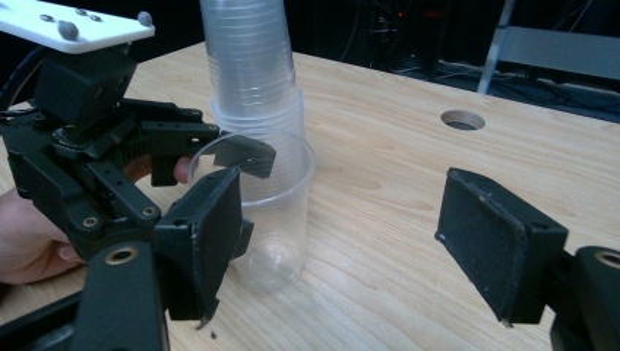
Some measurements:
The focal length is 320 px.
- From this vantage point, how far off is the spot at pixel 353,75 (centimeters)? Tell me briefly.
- Maybe 50.3 centimeters.
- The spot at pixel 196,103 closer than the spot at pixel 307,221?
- nope
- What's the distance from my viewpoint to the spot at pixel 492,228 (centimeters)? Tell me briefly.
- Its depth is about 7.4 centimeters.
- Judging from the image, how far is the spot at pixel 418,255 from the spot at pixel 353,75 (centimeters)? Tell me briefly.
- Close to 34.5 centimeters.
